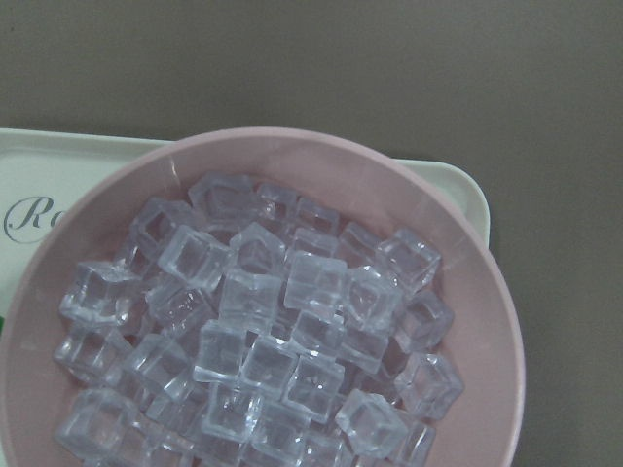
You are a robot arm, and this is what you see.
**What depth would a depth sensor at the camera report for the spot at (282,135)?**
about 0.167 metres

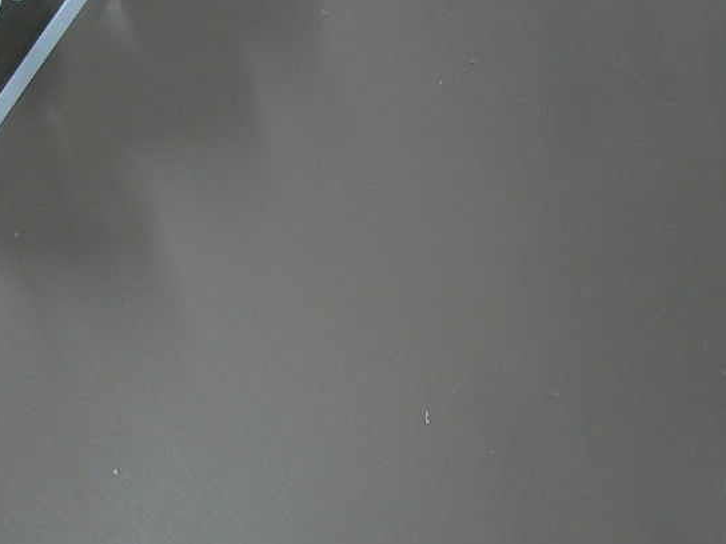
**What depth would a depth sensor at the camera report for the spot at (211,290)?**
about 0.363 metres

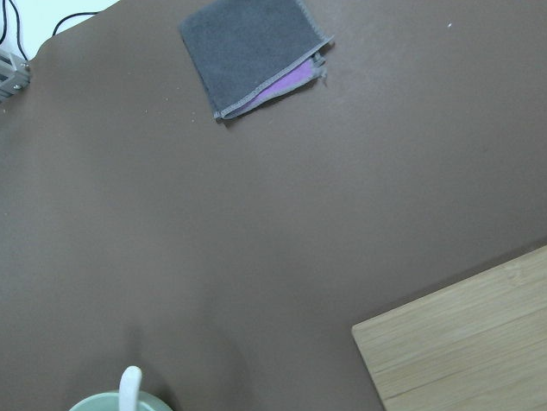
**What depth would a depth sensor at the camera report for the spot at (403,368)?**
about 0.342 metres

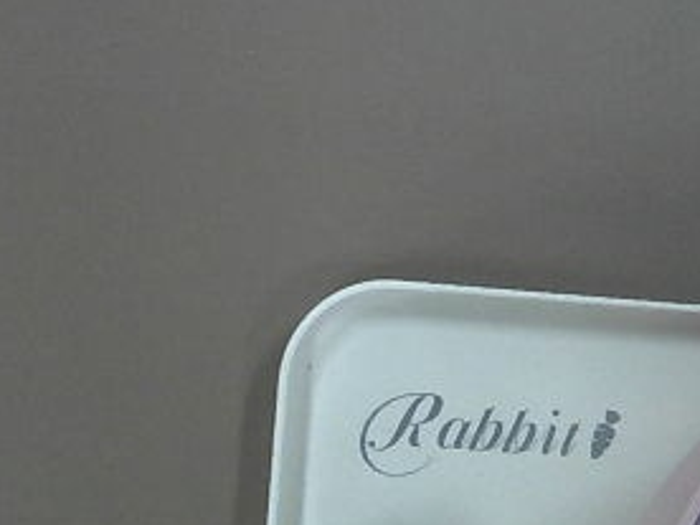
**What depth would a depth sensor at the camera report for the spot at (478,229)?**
about 0.392 metres

